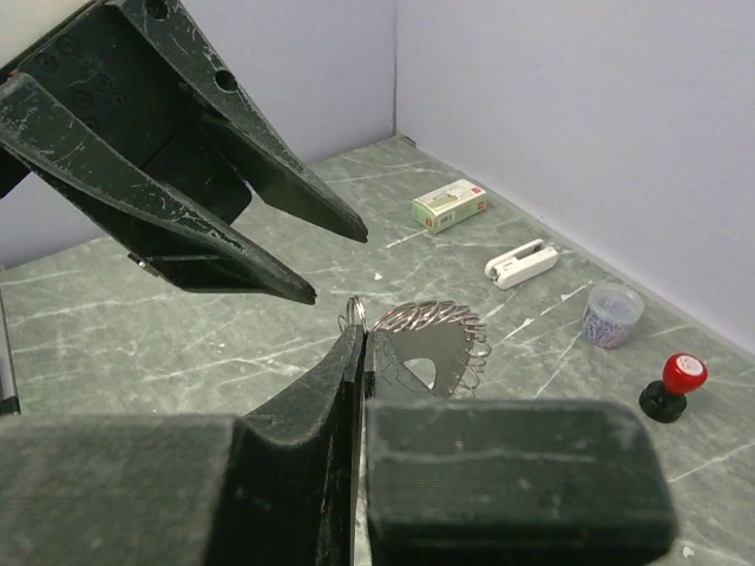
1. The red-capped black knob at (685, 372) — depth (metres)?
0.441 m
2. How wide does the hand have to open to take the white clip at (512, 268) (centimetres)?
4.0 cm
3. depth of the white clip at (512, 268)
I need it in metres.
0.618 m
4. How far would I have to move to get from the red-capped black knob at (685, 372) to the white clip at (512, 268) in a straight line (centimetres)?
23.7 cm
